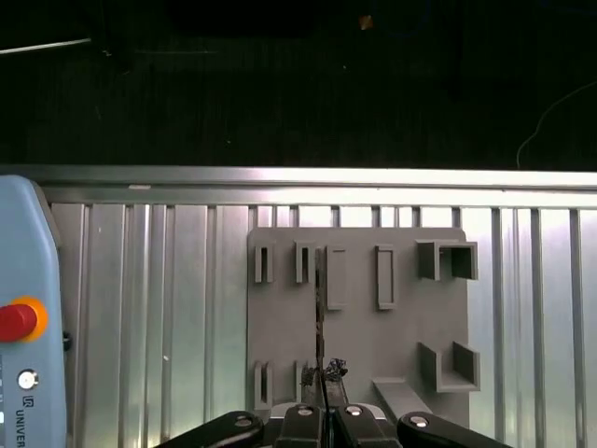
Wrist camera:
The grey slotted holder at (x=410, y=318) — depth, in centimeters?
Roughly 34.6 centimeters.
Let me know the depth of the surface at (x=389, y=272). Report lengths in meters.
It's 0.339 meters away.
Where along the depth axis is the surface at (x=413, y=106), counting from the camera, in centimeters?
I'd estimate 117.3 centimeters.
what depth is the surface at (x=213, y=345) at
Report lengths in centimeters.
About 34.8 centimeters from the camera.
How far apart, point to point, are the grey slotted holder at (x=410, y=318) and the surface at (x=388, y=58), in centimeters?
About 106.5 centimeters.
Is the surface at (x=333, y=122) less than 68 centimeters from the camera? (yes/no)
No
